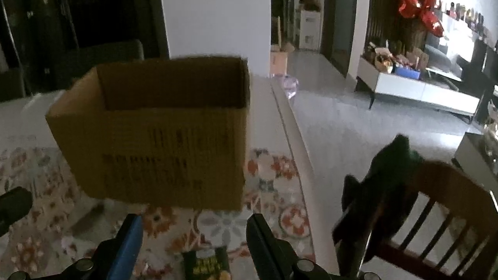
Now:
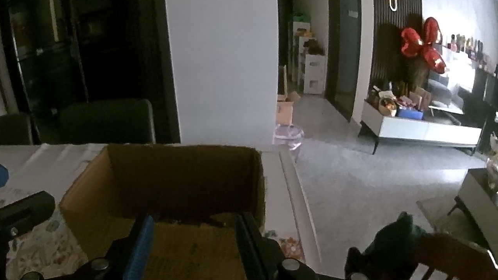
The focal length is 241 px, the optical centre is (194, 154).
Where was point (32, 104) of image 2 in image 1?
[25, 67]
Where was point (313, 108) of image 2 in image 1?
[309, 64]
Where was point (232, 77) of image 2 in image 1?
[225, 25]
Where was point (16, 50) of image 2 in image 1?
[6, 16]
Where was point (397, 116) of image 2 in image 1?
[393, 73]
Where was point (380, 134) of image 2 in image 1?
[376, 89]
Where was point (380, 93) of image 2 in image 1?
[376, 49]
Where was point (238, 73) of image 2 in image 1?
[230, 21]
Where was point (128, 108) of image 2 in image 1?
[120, 49]
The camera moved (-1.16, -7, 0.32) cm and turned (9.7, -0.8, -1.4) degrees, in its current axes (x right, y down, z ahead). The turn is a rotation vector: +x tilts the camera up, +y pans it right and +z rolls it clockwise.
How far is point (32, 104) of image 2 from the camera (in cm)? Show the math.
In image 1: (25, 67)
Lens distortion: too large to triangulate
Depth: about 168.9 cm
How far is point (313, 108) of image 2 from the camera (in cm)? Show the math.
In image 1: (309, 64)
Lens distortion: too large to triangulate
Depth: about 271.2 cm
